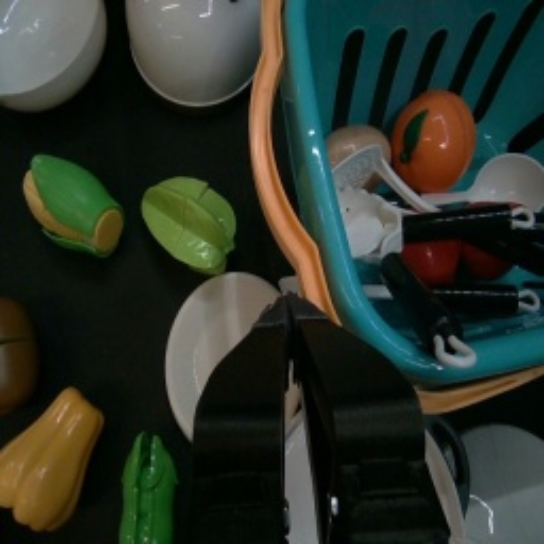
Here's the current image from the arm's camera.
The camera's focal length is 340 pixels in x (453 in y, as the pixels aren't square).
The z-distance from the camera to the surface at (122, 120) is 11.4 inches.
The surface at (264, 515) has a depth from the camera of 2.6 inches.
Between the surface at (219, 436) and the surface at (98, 28), the object deeper in the scene is the surface at (98, 28).
Looking through the camera, the surface at (28, 436) is about 7.9 inches away.
The range from the camera to the surface at (294, 249) is 5.4 inches.
Measured in 3D, the distance from the surface at (98, 28) to the surface at (122, 120) is 2.2 inches.
From the viewpoint of this photo, the surface at (366, 120) is 10.0 inches away.
